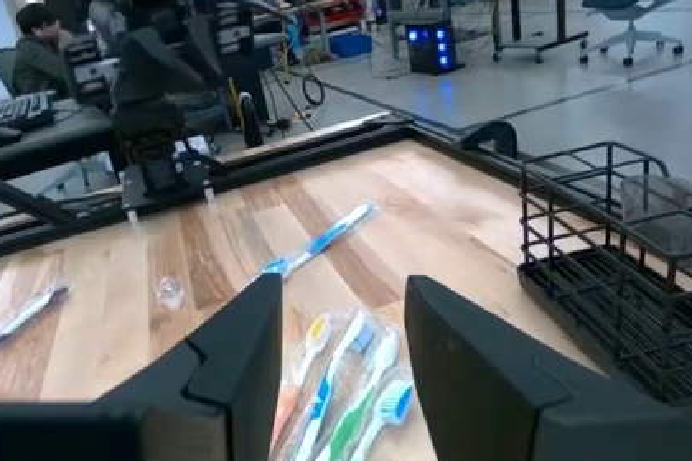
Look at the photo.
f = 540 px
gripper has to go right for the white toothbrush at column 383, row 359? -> yes
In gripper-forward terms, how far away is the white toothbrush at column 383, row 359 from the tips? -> 21 centimeters
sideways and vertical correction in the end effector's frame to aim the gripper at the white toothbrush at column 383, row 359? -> 5 centimeters right / 17 centimeters down
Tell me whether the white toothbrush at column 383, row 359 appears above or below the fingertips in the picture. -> below
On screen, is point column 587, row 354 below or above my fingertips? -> below
